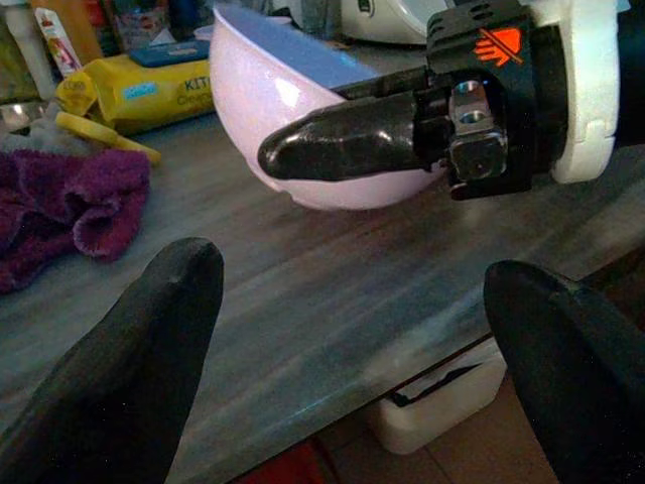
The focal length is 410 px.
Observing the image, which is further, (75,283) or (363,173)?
(75,283)

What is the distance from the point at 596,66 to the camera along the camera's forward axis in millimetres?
105

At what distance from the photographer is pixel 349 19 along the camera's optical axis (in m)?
0.670

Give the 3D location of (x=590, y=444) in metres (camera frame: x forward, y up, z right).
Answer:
(0.063, -0.031, 0.041)

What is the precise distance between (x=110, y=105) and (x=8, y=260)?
191mm

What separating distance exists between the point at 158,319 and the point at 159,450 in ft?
0.075

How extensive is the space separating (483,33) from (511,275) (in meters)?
0.072

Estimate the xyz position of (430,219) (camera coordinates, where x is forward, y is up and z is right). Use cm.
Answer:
(23.1, 1.3, 5.9)

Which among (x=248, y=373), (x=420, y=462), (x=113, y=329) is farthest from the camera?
(x=420, y=462)

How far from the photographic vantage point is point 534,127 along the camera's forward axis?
0.373 feet

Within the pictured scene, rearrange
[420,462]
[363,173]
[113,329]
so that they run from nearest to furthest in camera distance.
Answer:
[113,329] < [363,173] < [420,462]

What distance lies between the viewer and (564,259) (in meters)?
0.195

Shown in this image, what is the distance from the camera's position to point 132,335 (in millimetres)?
63

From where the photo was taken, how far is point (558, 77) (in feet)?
0.364

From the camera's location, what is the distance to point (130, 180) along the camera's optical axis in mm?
259

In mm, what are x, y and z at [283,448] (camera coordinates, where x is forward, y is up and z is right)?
(143, -72, -15)

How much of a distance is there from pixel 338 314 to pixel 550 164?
0.100m

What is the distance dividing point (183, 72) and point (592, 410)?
1.350 ft

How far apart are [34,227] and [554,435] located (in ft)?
0.855

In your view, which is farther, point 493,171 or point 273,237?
point 273,237

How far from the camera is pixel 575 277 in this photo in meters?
0.186

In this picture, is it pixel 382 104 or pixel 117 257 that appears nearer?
pixel 382 104

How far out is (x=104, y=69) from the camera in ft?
1.194
